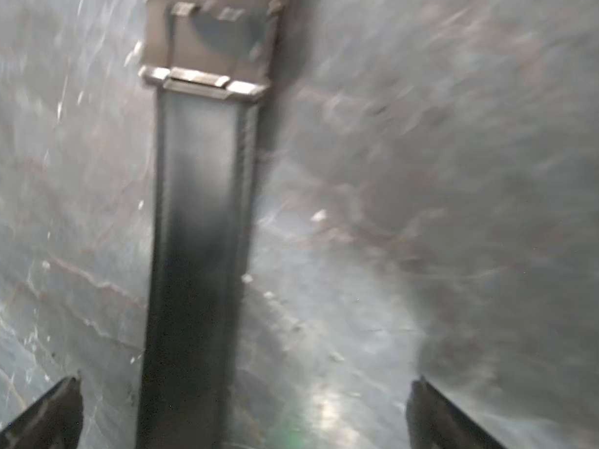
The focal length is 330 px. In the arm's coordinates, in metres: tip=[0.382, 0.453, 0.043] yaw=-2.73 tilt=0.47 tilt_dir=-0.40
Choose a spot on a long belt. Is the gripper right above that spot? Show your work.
Long belt: pixel (198, 244)
Spot straight below the gripper: (279, 345)
Gap right in the picture ≈ -0.030 m
Gap up in the picture ≈ 0.035 m
Picture right, in the arm's axes = (cos(yaw), sin(yaw)) = (cos(-2.73), sin(-2.73)) = (-0.916, -0.400)
Picture up, in the arm's axes = (-sin(yaw), cos(yaw)) = (0.400, -0.916)
Move = gap right × picture right + gap up × picture up = -0.030 × (-0.916, -0.400) + 0.035 × (0.400, -0.916) = (0.041, -0.020) m
Target = tip + move = (0.382, 0.453) + (0.041, -0.020) = (0.423, 0.433) m
Length of the move = √(0.041² + (-0.020)²) = 0.046 m
Lined up (within 0.02 m)? 0.046 ≥ 0.02, so no
